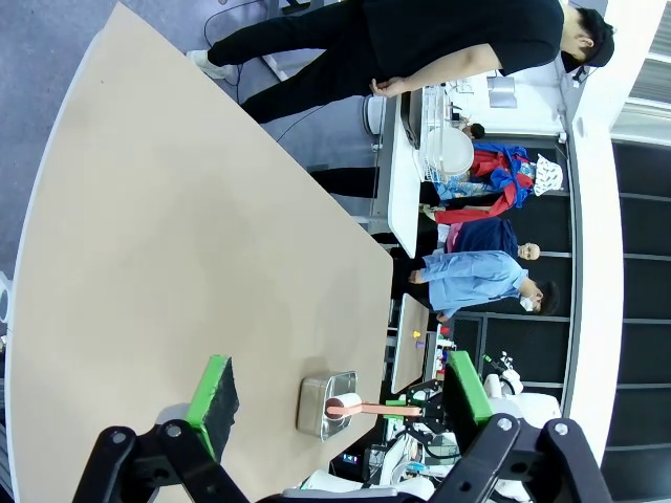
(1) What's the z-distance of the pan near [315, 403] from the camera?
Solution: Close to 64.0 cm.
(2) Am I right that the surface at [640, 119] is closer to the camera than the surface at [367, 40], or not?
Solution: No
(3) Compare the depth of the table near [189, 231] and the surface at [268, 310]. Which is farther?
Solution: The surface at [268, 310] is more distant.
